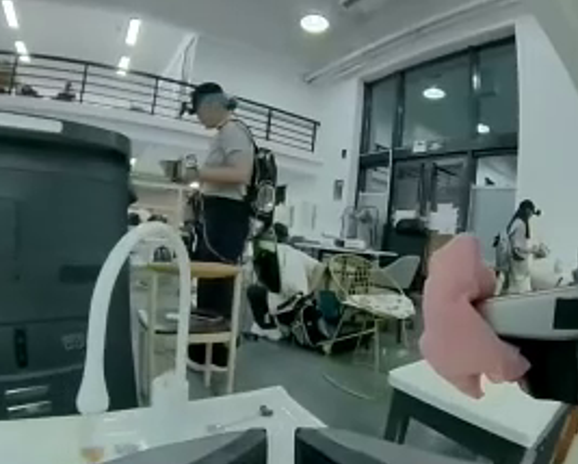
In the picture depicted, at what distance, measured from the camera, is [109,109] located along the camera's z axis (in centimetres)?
530.3

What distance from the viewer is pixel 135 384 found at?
824mm

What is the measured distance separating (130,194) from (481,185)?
18.772ft

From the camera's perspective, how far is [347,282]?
7.781 ft

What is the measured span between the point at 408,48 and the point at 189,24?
4.25 metres

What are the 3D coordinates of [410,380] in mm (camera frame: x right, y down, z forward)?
(345, 412, 826)

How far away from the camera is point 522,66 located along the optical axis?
4.09m

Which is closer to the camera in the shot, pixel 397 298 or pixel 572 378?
pixel 572 378

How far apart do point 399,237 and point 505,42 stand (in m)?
4.22

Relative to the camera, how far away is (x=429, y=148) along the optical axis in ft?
19.62

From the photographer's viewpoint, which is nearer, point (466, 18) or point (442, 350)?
point (442, 350)

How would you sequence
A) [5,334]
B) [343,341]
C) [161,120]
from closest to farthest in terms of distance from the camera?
1. [5,334]
2. [343,341]
3. [161,120]

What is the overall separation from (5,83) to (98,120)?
5.545 feet

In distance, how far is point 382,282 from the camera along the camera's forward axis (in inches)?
99.38

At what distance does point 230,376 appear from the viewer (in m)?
1.34

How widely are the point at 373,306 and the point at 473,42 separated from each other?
5709mm

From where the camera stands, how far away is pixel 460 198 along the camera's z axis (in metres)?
5.41

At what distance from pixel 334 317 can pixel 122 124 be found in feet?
17.32

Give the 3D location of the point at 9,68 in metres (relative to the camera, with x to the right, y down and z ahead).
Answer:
(-4.362, -2.718, 3.947)

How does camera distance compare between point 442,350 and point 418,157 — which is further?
point 418,157

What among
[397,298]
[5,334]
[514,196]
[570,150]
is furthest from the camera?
[514,196]

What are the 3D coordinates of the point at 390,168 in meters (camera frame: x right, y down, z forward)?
(2.144, -1.371, 6.730)

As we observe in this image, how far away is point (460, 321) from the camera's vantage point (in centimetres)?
18.8
